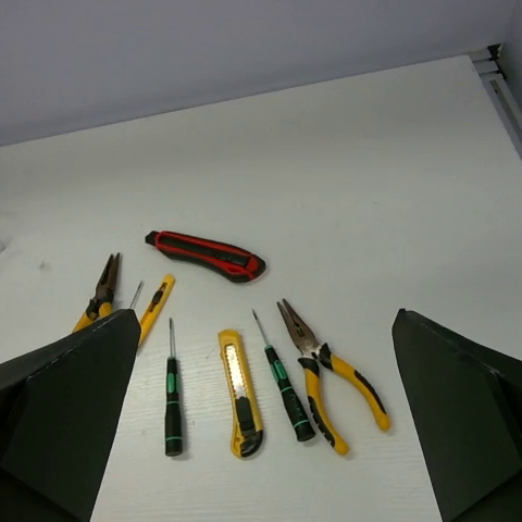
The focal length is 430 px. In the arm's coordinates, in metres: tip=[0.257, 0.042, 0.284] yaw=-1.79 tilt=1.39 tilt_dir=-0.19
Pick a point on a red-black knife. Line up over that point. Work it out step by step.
Red-black knife: pixel (207, 253)
Where the gripper would land: (323, 436)
Gap right in the image: about -0.120 m
Gap up in the image: about 0.202 m
Image right, in the arm's axes = (cos(yaw), sin(yaw)) = (cos(-1.79), sin(-1.79)) = (-0.217, -0.976)
Image up, in the arm's axes = (-sin(yaw), cos(yaw)) = (0.976, -0.217)
Move = gap right * image right + gap up * image up = -0.120 * (-0.217, -0.976) + 0.202 * (0.976, -0.217) = (0.223, 0.073) m
New position = tip + move = (0.257, 0.042) + (0.223, 0.073) = (0.480, 0.115) m
Length of the move = sqrt(0.223^2 + 0.073^2) = 0.235 m
Lined up before the move (within 0.02 m)? 0.235 >= 0.02, so no
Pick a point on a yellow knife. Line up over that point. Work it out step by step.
Yellow knife: pixel (240, 394)
Where the gripper would land: (323, 436)
Gap right in the image: about -0.078 m
Gap up in the image: about 0.043 m
Image right, in the arm's axes = (cos(yaw), sin(yaw)) = (cos(-1.79), sin(-1.79)) = (-0.217, -0.976)
Image up, in the arm's axes = (-sin(yaw), cos(yaw)) = (0.976, -0.217)
Move = gap right * image right + gap up * image up = -0.078 * (-0.217, -0.976) + 0.043 * (0.976, -0.217) = (0.059, 0.067) m
New position = tip + move = (0.257, 0.042) + (0.059, 0.067) = (0.316, 0.109) m
Length of the move = sqrt(0.059^2 + 0.067^2) = 0.089 m
Lined up before the move (within 0.02 m)? 0.089 >= 0.02, so no
